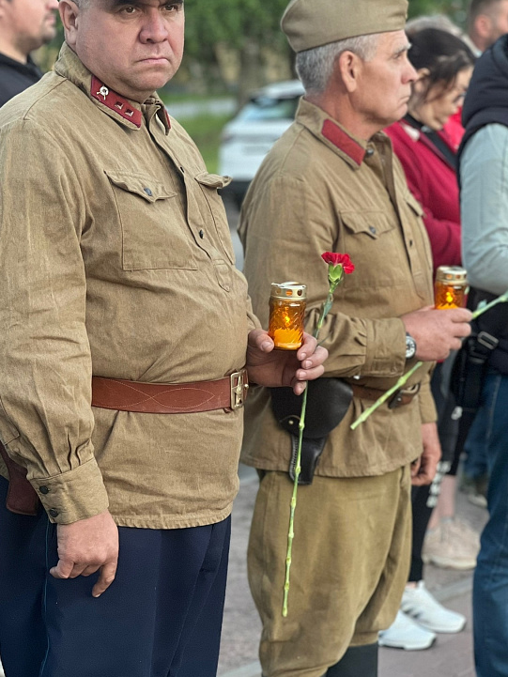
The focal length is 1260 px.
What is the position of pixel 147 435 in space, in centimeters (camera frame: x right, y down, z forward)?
(-22, 20, 259)

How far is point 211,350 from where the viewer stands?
265 cm

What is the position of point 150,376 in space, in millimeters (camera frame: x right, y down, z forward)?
(-212, 77, 2581)

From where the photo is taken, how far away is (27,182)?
242 cm

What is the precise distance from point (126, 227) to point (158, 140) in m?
0.29

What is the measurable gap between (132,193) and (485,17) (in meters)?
5.22

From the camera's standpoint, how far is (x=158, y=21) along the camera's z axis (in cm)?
262

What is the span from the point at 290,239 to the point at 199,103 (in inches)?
1659

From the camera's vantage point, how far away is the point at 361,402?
11.0 ft

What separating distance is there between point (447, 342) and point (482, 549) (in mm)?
995

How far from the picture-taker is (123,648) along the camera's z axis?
2.59m

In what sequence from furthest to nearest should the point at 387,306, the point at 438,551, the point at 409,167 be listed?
1. the point at 438,551
2. the point at 409,167
3. the point at 387,306

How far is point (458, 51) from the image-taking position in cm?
508

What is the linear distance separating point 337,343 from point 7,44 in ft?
6.84

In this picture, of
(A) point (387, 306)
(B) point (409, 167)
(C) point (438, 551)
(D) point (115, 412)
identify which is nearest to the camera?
(D) point (115, 412)

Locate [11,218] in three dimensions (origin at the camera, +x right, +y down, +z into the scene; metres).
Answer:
(-0.46, -0.23, 2.40)

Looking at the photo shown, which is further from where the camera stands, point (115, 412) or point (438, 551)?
point (438, 551)

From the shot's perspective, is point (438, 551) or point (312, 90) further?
point (438, 551)

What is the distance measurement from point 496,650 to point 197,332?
6.17ft

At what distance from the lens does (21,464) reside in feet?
8.06

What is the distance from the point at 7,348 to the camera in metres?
2.38

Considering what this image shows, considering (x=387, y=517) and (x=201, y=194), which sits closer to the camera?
(x=201, y=194)

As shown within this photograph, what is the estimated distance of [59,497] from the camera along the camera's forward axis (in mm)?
2407
